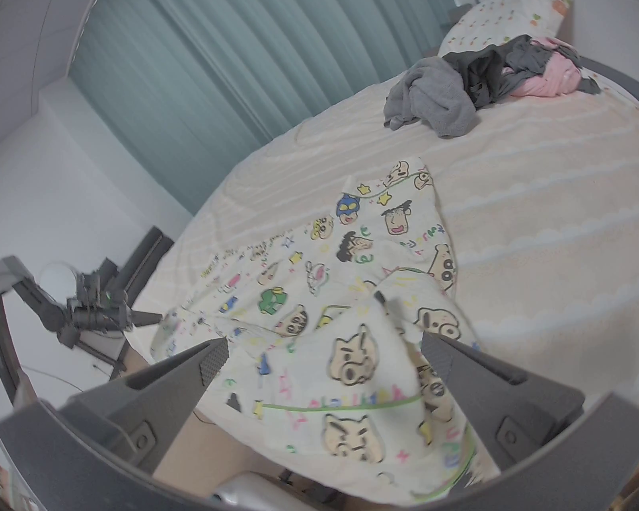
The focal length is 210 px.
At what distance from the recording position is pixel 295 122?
1.40m

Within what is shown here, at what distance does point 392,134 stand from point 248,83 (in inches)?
56.81

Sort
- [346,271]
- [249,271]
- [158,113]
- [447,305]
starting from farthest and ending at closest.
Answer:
[158,113] → [249,271] → [346,271] → [447,305]

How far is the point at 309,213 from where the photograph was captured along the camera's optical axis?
39.3cm

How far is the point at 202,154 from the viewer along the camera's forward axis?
1702 millimetres

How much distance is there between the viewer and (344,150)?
50.2cm

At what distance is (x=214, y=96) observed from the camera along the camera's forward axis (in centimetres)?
126.7

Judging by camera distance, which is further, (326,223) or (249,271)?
(249,271)

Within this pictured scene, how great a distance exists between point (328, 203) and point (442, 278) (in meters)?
0.25

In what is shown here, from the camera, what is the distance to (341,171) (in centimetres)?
42.8

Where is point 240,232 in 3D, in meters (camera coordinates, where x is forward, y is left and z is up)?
(0.538, 0.217, 0.061)

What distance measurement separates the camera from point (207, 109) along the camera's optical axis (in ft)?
4.45

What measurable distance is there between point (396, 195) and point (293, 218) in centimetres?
21.4

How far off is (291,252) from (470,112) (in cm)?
39.7

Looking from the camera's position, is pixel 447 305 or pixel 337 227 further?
pixel 337 227

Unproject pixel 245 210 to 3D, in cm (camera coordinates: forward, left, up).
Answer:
(62.7, 23.6, 14.0)

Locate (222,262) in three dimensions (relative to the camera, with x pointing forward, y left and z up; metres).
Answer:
(0.477, 0.236, -0.020)

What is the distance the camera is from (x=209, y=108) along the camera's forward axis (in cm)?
134.5

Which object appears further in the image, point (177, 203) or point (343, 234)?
point (177, 203)

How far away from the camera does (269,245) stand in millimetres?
394

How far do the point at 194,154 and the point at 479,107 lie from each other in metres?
2.23

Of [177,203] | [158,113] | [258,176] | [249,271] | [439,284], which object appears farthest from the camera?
[177,203]

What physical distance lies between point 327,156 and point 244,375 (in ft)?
1.75
